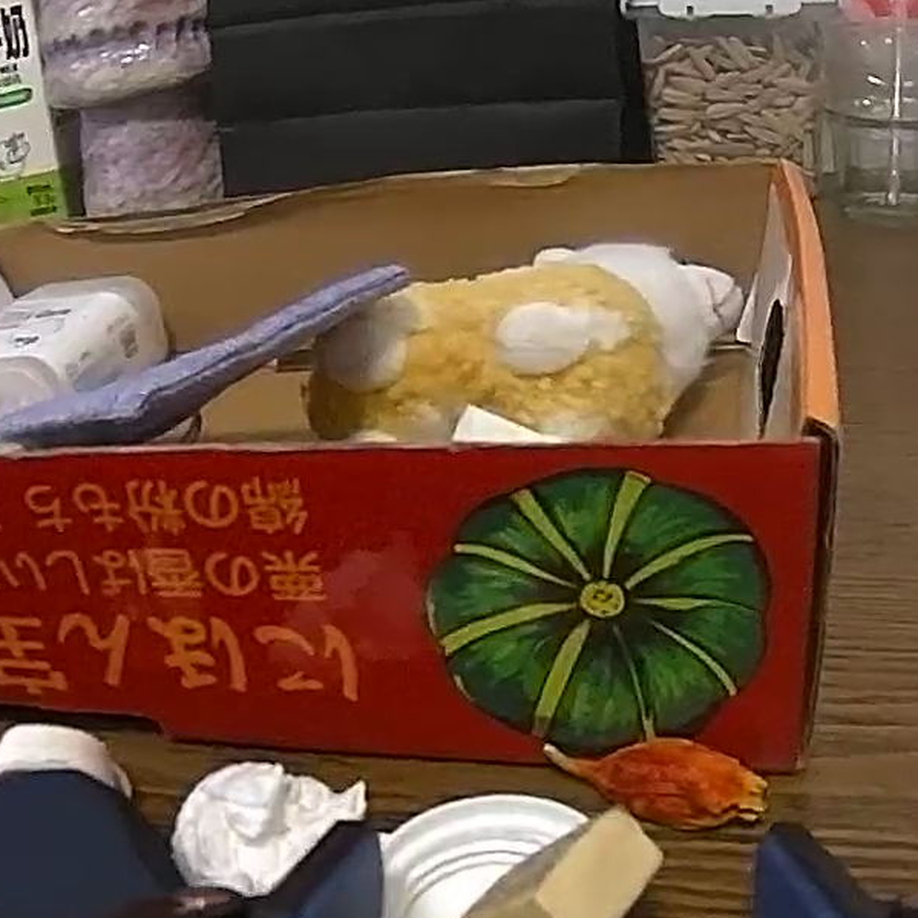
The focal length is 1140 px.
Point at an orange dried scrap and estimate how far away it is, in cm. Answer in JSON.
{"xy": [667, 779], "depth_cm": 20.3}
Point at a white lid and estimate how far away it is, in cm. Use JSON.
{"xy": [429, 871], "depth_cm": 17.7}
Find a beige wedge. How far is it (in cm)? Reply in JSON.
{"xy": [560, 895], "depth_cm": 15.3}
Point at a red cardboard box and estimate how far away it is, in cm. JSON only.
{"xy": [203, 604], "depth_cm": 20.8}
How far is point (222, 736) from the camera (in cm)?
22.8
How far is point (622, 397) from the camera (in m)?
0.293
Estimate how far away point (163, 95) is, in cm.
65.3
